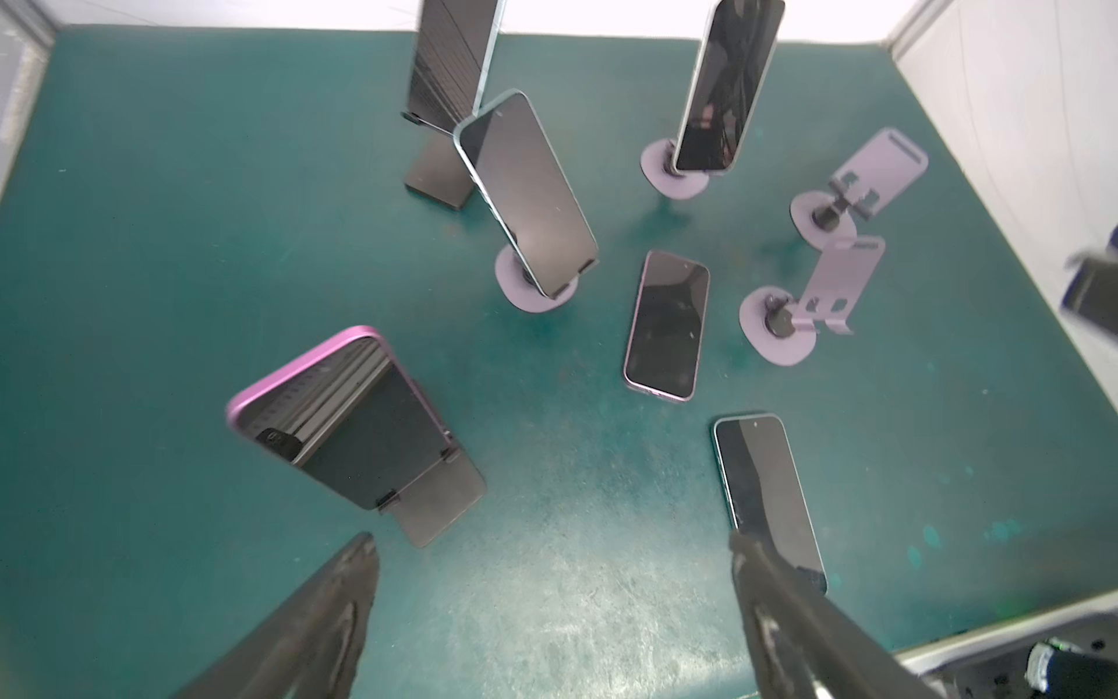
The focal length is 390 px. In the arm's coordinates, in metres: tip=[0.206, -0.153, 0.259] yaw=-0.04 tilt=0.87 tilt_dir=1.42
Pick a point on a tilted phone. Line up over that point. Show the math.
Tilted phone: pixel (526, 194)
Going straight down, the gripper lands at: (508, 527)
Gap right in the picture: about 0.003 m
Gap up in the picture: about 0.234 m
Picture right, in the arm's axes = (cos(yaw), sin(yaw)) = (cos(-0.04), sin(-0.04)) = (0.999, -0.040)
Picture up, in the arm's axes = (-sin(yaw), cos(yaw)) = (0.040, 0.999)
Move = gap right * picture right + gap up * picture up = 0.003 * (0.999, -0.040) + 0.234 * (0.040, 0.999) = (0.012, 0.234) m
New position = tip + move = (0.206, -0.153) + (0.012, 0.234) = (0.218, 0.081) m
Length of the move = sqrt(0.012^2 + 0.234^2) = 0.234 m
Lined up already (within 0.02 m)? 0.234 >= 0.02, so no
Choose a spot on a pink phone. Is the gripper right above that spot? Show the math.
Pink phone: pixel (345, 424)
Going straight down, the gripper lands at: (508, 527)
Gap right in the picture: about -0.095 m
Gap up in the picture: about 0.053 m
Picture right, in the arm's axes = (cos(yaw), sin(yaw)) = (cos(-0.04), sin(-0.04)) = (0.999, -0.040)
Picture up, in the arm's axes = (-sin(yaw), cos(yaw)) = (0.040, 0.999)
Move = gap right * picture right + gap up * picture up = -0.095 * (0.999, -0.040) + 0.053 * (0.040, 0.999) = (-0.093, 0.057) m
New position = tip + move = (0.206, -0.153) + (-0.093, 0.057) = (0.113, -0.096) m
Length of the move = sqrt((-0.093)^2 + 0.057^2) = 0.109 m
Lined up (within 0.02 m)? 0.109 >= 0.02, so no
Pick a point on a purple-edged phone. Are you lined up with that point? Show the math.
Purple-edged phone: pixel (665, 327)
Going straight down, the gripper lands at: (508, 527)
Gap right in the picture: about 0.154 m
Gap up in the picture: about 0.173 m
Picture right, in the arm's axes = (cos(yaw), sin(yaw)) = (cos(-0.04), sin(-0.04)) = (0.999, -0.040)
Picture up, in the arm's axes = (-sin(yaw), cos(yaw)) = (0.040, 0.999)
Move = gap right * picture right + gap up * picture up = 0.154 * (0.999, -0.040) + 0.173 * (0.040, 0.999) = (0.161, 0.167) m
New position = tip + move = (0.206, -0.153) + (0.161, 0.167) = (0.367, 0.014) m
Length of the move = sqrt(0.161^2 + 0.167^2) = 0.232 m
Lined up (within 0.02 m)? 0.232 >= 0.02, so no
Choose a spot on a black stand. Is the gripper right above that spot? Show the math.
Black stand: pixel (435, 502)
Going straight down, the gripper lands at: (508, 527)
Gap right in the picture: about -0.061 m
Gap up in the picture: about 0.018 m
Picture right, in the arm's axes = (cos(yaw), sin(yaw)) = (cos(-0.04), sin(-0.04)) = (0.999, -0.040)
Picture up, in the arm's axes = (-sin(yaw), cos(yaw)) = (0.040, 0.999)
Move = gap right * picture right + gap up * picture up = -0.061 * (0.999, -0.040) + 0.018 * (0.040, 0.999) = (-0.060, 0.020) m
New position = tip + move = (0.206, -0.153) + (-0.060, 0.020) = (0.146, -0.133) m
Length of the move = sqrt((-0.060)^2 + 0.020^2) = 0.063 m
Lined up (within 0.02 m)? 0.063 >= 0.02, so no
